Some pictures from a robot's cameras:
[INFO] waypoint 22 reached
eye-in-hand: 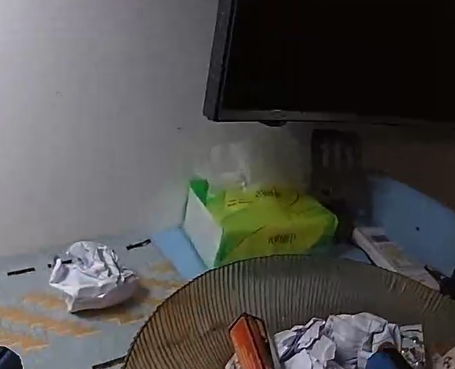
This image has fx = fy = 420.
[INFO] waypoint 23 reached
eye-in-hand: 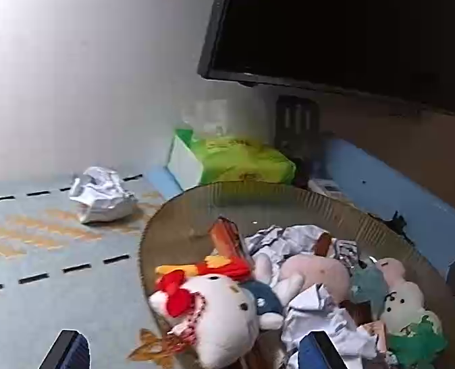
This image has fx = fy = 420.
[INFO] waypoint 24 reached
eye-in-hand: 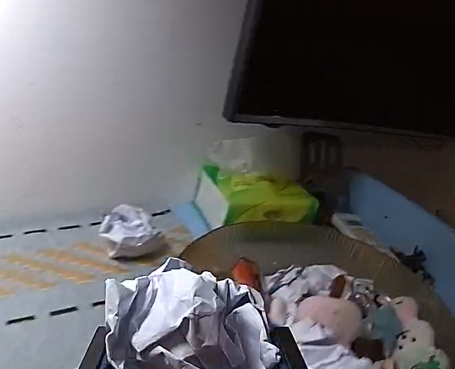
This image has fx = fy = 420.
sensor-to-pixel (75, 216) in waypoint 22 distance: 365 mm
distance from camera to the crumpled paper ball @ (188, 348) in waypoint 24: 93 mm
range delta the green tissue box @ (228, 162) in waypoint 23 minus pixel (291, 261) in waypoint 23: 181 mm
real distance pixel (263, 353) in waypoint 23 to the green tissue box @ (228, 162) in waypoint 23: 271 mm
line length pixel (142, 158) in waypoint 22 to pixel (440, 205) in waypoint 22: 350 mm
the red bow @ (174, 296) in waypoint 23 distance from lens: 212 mm
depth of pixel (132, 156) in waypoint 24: 474 mm
